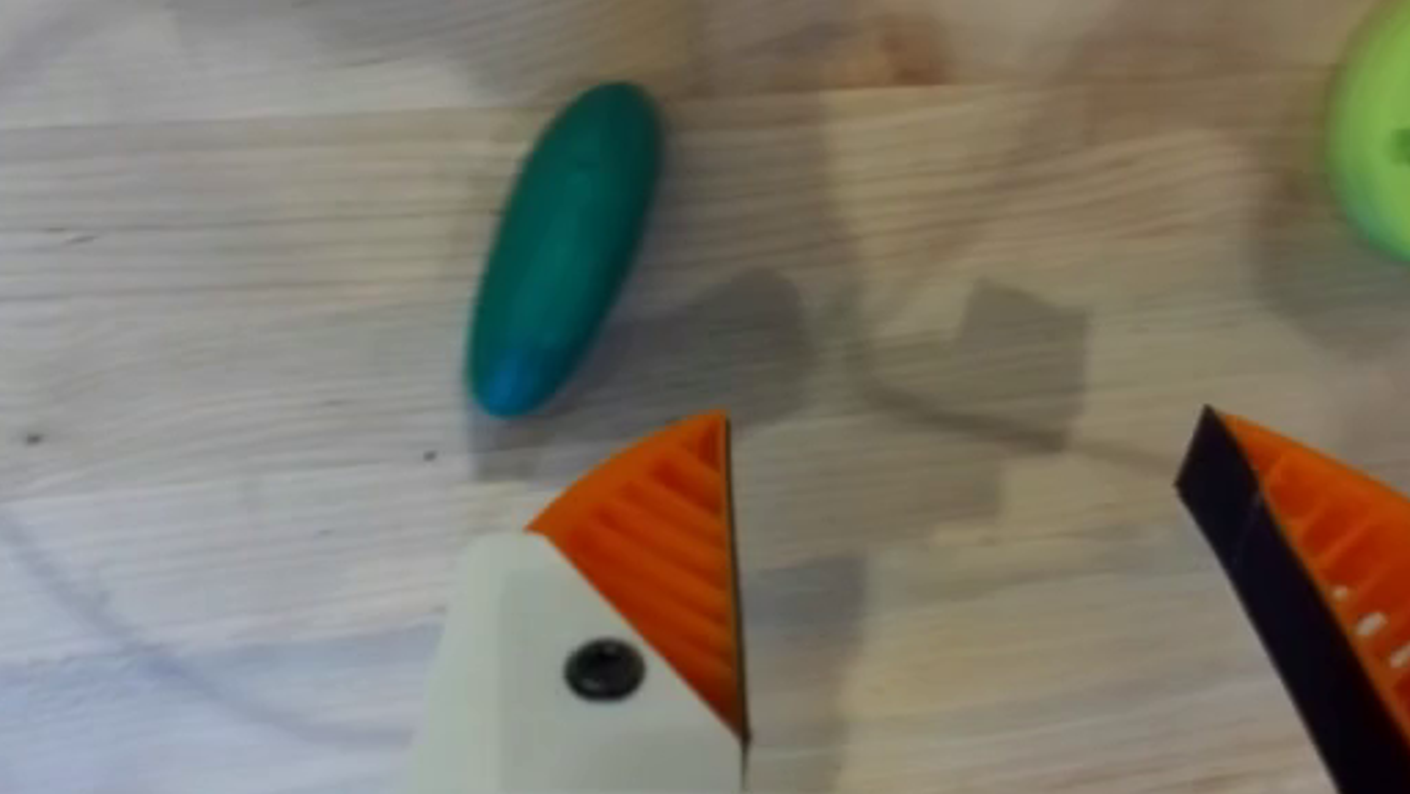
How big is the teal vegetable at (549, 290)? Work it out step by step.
True size ≈ 8.5 cm
Opposite edges: (507, 418), (619, 84)
Apparent size = √((619 − 507)² + (418 − 84)²) = 352 px
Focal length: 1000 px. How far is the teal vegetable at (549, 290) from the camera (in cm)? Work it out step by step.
Distance from the camera = focal length × true size / apparent size = 1000 × 8.5 / 352 = 24.1 cm
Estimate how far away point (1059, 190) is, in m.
0.27
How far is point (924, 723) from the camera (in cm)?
31.2
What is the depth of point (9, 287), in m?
0.24
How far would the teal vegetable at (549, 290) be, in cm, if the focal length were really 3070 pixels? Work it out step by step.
Distance from the camera = focal length × true size / apparent size = 3070 × 8.5 / 352 = 74.1 cm
